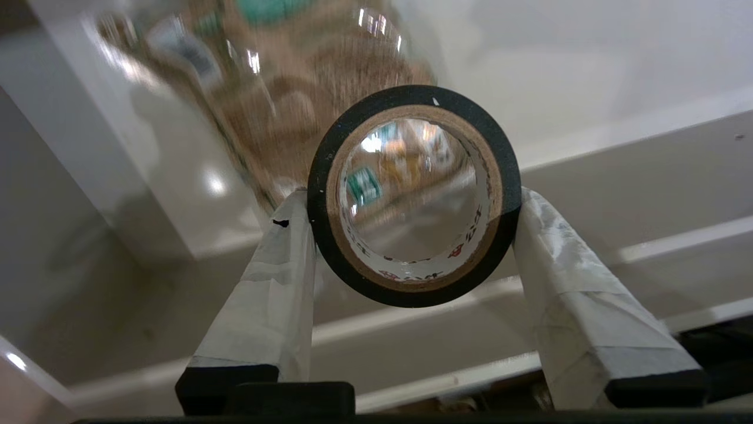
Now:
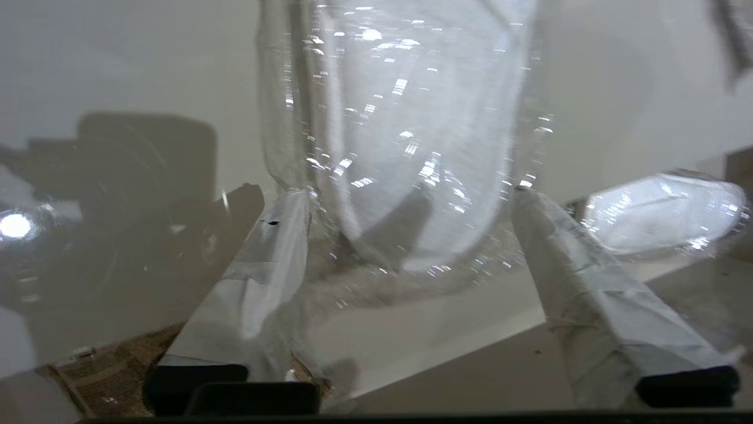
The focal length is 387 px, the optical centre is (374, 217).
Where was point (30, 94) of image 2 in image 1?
out of view
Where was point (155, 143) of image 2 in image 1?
out of view
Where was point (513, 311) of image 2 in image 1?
[710, 98]
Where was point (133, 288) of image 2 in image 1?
out of view
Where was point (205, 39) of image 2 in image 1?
out of view
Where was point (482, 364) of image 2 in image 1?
[658, 156]
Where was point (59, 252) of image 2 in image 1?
out of view
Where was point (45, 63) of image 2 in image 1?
out of view
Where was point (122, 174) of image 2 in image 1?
out of view
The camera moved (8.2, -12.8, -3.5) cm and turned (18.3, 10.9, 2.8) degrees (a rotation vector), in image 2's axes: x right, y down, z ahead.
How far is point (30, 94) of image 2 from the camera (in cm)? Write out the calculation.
Same point in image 1: out of view, so can't triangulate
Estimated depth ≈ 16.2 cm
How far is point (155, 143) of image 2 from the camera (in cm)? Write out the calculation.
Same point in image 1: out of view, so can't triangulate
Estimated depth ≈ 17.9 cm
